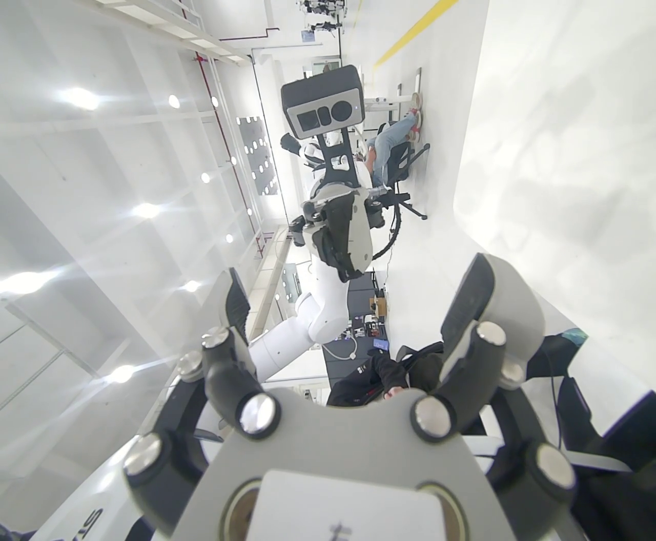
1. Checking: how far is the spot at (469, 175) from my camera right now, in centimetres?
About 40.4 centimeters
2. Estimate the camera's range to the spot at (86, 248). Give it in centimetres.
About 318.3 centimeters
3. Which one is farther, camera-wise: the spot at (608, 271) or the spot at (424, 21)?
The spot at (424, 21)
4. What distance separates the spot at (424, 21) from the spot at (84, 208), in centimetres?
About 475.7 centimeters
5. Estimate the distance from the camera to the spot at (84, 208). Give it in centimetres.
About 319.7 centimeters
